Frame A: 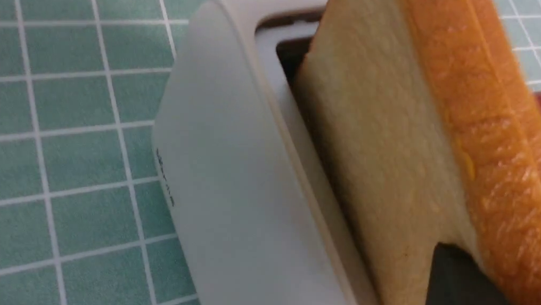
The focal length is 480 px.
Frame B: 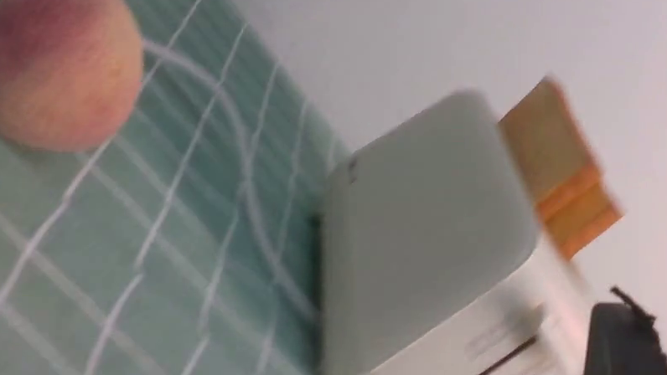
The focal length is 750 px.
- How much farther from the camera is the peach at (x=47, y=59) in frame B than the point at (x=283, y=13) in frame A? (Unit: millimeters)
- 115 mm
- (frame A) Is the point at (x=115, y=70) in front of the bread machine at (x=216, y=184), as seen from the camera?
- no
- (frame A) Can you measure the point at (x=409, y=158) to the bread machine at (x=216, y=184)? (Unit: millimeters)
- 116 mm
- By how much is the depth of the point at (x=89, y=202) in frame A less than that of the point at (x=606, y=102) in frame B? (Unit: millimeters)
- 460 mm
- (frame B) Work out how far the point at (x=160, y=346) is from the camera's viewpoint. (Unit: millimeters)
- 369 mm
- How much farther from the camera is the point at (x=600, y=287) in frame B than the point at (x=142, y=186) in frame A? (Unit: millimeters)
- 555 mm
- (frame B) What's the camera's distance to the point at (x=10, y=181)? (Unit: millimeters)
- 338 mm
